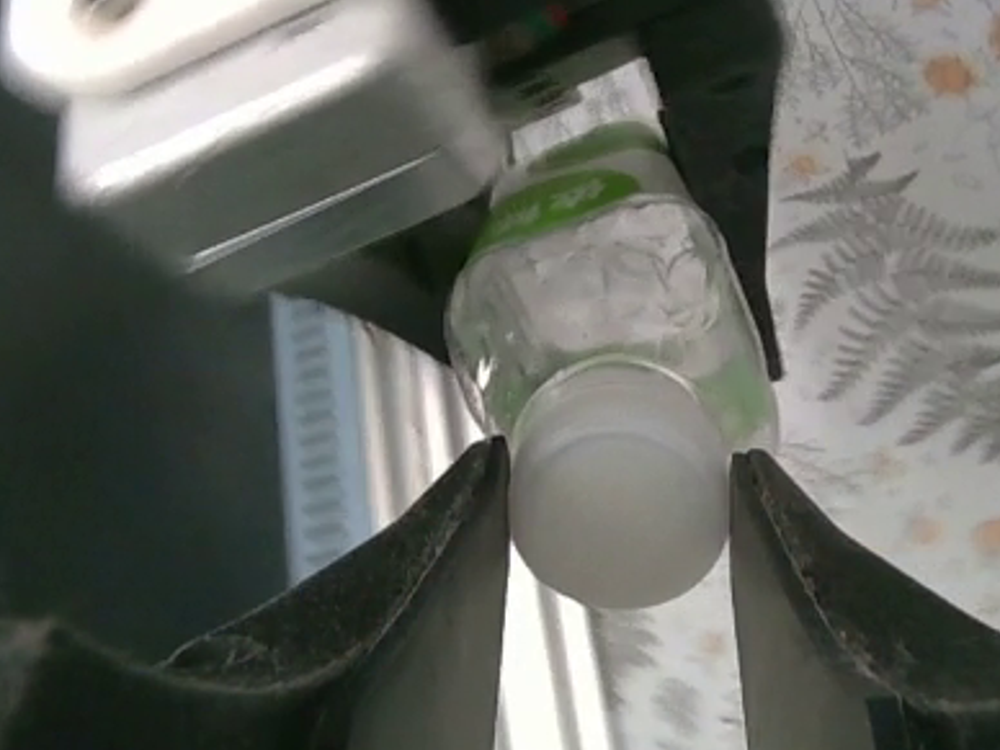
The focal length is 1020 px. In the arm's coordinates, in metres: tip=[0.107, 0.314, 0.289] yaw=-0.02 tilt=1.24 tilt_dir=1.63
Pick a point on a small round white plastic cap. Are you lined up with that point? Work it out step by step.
Small round white plastic cap: at (619, 519)
Going straight down, the gripper lands at: (622, 466)
Error right in the image ≈ 0.002 m
Error up in the image ≈ -0.009 m
Image right, in the arm's axes = (cos(yaw), sin(yaw)) = (cos(-0.02), sin(-0.02)) = (1.000, -0.020)
Image up, in the arm's axes = (-sin(yaw), cos(yaw)) = (0.020, 1.000)
Move = error right * image right + error up * image up = 0.002 * (1.000, -0.020) + (-0.009) * (0.020, 1.000) = (0.002, -0.009) m
Goal = tip + move = (0.107, 0.314) + (0.002, -0.009) = (0.109, 0.305) m
Distance to move = sqrt(0.002^2 + (-0.009)^2) = 0.009 m
Lined up (within 0.02 m)? 0.009 < 0.02, so yes
